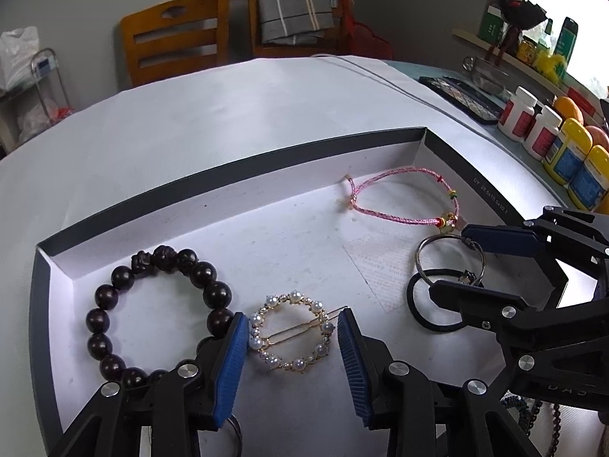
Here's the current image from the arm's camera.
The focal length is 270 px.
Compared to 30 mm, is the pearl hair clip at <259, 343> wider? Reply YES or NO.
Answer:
YES
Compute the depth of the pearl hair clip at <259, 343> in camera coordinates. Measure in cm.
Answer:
Maybe 12.3 cm.
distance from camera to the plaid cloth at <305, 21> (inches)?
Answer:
It's about 29.5 in away.
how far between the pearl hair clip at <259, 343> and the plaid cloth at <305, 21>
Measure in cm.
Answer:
Looks like 112.0 cm.
